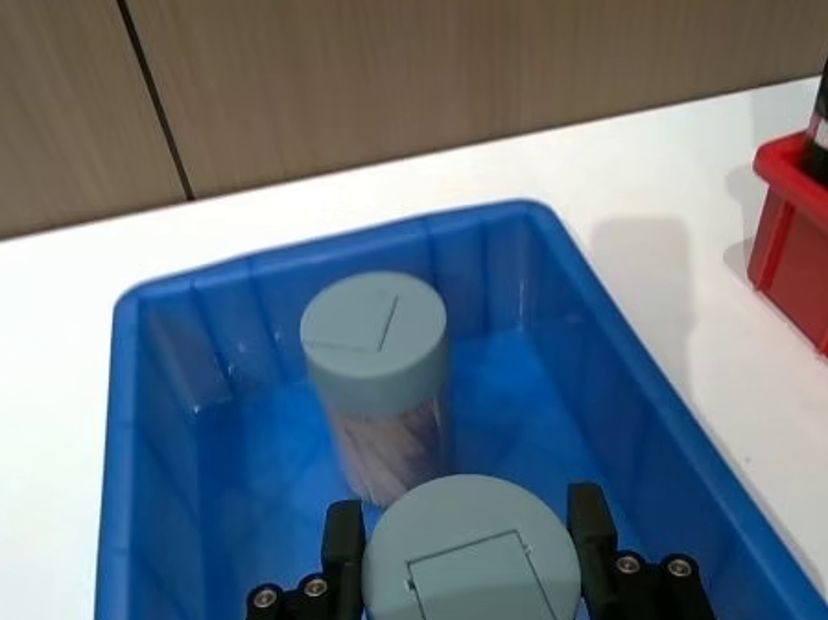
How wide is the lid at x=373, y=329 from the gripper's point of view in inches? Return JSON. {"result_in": 1.7}
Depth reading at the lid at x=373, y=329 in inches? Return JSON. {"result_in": 9.0}
